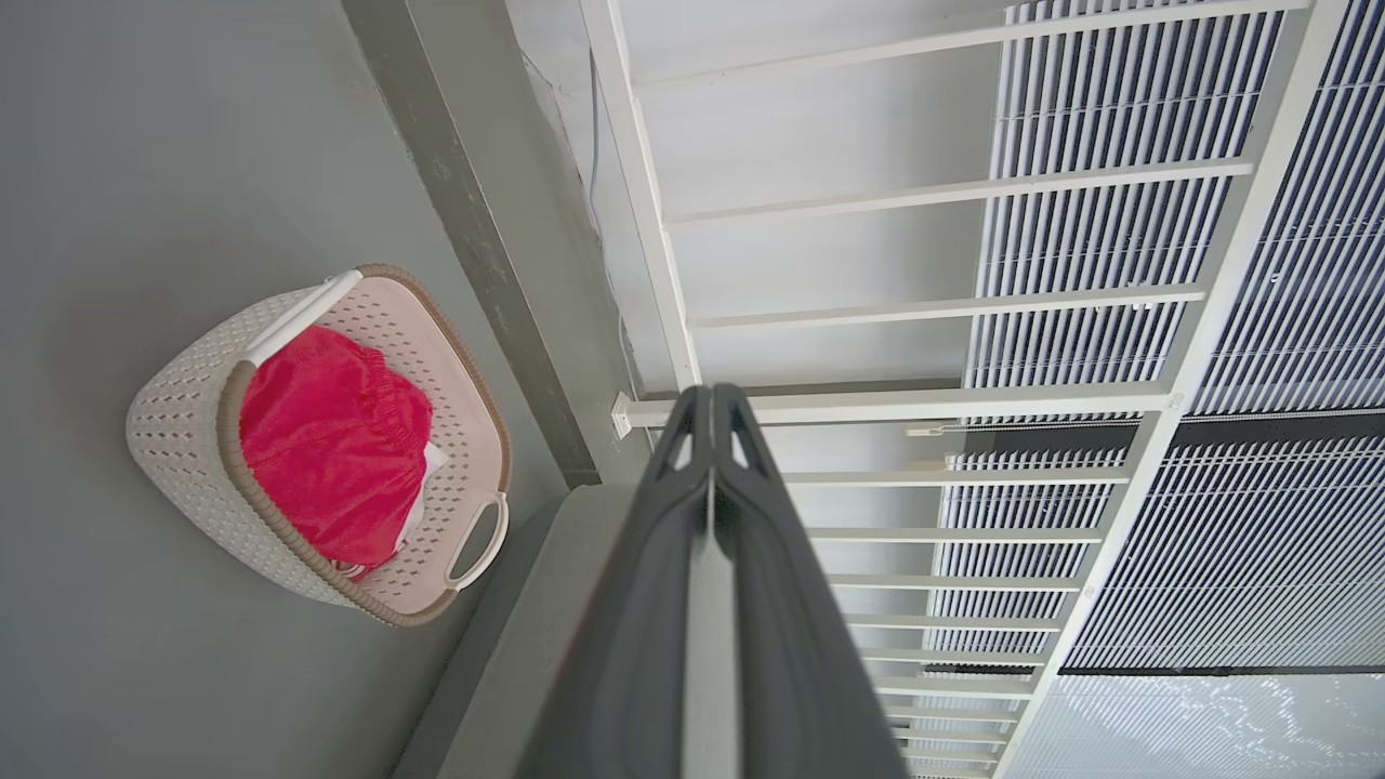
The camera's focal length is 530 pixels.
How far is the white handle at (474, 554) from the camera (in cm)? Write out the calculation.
Physical size ≈ 10.1 cm
Edges: (455, 590), (506, 497)
Size in pixels = √((506 - 455)² + (590 - 497)²) = 106 px
Distance = focal length · physical size / size in pixels = 530 · 10.1 / 106 = 50.5 cm
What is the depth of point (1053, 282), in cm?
78.6
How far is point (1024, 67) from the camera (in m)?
0.649
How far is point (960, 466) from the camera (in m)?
1.102
